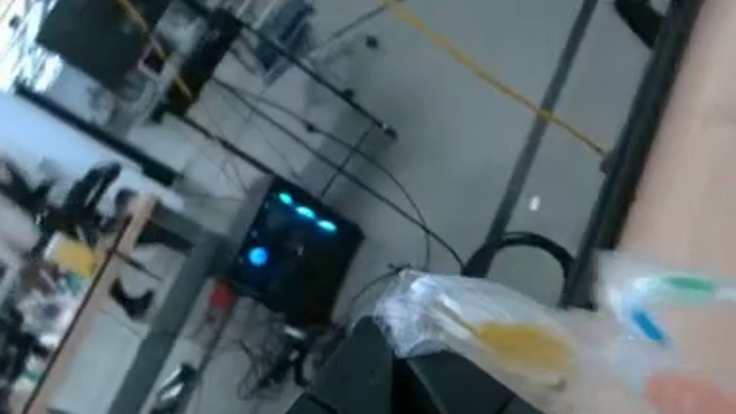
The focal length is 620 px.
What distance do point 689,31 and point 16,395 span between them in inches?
102.69

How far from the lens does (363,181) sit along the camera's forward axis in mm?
2828

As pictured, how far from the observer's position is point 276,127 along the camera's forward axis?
3.603 metres

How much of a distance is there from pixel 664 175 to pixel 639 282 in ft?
0.847

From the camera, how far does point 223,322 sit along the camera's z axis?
2.688 metres

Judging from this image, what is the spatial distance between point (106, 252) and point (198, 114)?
71.5 cm

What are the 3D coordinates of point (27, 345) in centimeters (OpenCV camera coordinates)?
(-135.8, 55.4, 235.9)

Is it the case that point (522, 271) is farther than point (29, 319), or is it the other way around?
point (29, 319)

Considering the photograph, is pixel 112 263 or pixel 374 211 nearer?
pixel 112 263

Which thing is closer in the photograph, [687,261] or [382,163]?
[687,261]

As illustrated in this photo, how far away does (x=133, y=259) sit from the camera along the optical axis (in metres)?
2.423

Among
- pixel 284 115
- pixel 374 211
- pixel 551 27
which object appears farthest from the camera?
pixel 284 115

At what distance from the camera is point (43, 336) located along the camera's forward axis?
242.5cm

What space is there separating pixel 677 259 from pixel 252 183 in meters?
2.295

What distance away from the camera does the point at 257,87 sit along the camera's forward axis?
11.879ft

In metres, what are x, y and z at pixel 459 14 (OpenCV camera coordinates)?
(0.414, -0.891, 2.947)

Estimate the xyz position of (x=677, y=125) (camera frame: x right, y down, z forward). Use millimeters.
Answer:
(243, -64, 508)

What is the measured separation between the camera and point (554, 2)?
234.8cm

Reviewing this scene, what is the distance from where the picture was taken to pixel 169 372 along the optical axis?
270.1 cm

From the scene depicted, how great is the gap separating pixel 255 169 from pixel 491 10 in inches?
49.23

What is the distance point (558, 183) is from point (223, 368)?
1.922 m

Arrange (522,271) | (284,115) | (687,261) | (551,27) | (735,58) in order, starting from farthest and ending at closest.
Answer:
1. (284,115)
2. (551,27)
3. (522,271)
4. (735,58)
5. (687,261)

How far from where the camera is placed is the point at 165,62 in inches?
95.49
